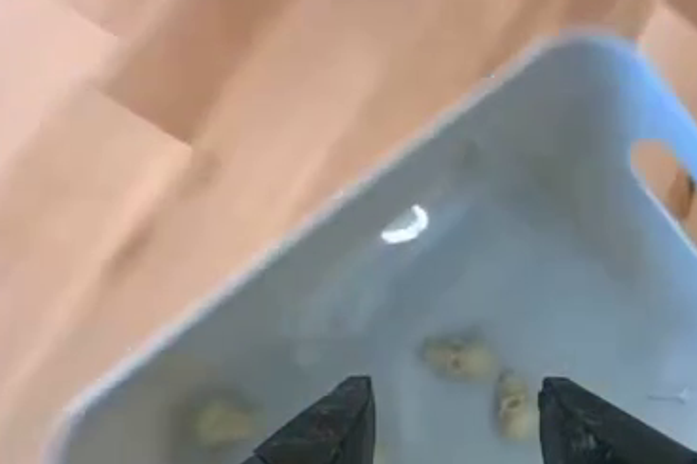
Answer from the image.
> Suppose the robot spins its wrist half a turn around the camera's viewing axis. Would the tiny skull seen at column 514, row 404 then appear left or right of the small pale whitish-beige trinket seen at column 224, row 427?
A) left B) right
A)
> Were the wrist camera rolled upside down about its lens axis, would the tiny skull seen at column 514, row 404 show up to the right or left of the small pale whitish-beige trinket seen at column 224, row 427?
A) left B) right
A)
